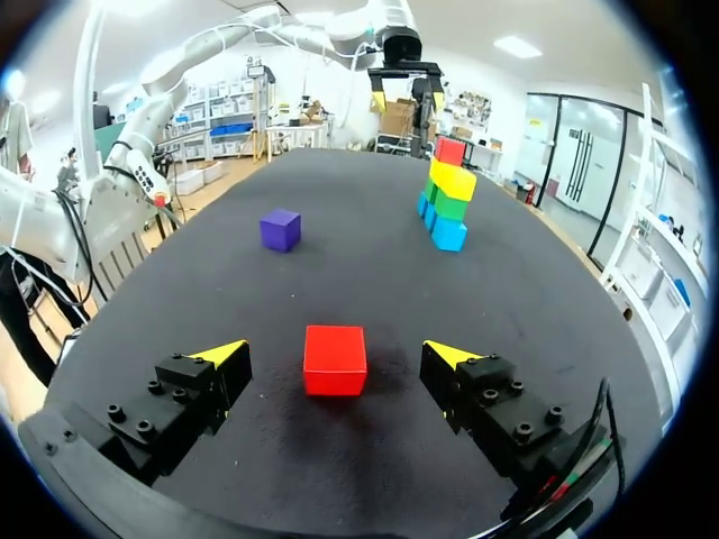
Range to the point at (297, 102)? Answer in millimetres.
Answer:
1840 mm
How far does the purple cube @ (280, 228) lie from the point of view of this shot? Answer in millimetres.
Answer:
215 mm
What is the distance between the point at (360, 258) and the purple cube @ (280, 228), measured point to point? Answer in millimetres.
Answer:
81 mm
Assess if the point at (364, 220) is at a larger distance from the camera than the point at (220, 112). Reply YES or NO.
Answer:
NO
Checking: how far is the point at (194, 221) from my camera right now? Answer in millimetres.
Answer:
275 mm
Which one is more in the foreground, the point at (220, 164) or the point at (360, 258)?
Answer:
The point at (360, 258)
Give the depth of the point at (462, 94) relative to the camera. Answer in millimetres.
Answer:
3228 mm
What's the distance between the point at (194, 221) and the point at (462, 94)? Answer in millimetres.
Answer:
4902 mm
